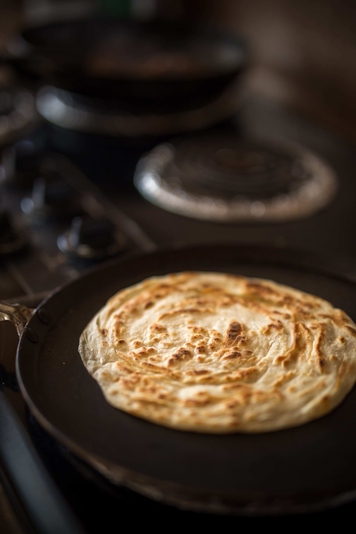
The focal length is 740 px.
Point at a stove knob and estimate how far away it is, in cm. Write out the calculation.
Pixel: (92, 238)
Edge pixels: (58, 237), (125, 239)
Span in pixels = √((125 − 58)² + (239 − 237)²) = 67 px
True span ≈ 5.6 cm
Distance = focal length × true span ÷ span in pixels = 740 × 5.6 ÷ 67 = 61.9 cm
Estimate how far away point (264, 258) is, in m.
0.588
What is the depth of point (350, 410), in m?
0.488
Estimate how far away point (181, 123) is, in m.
0.820
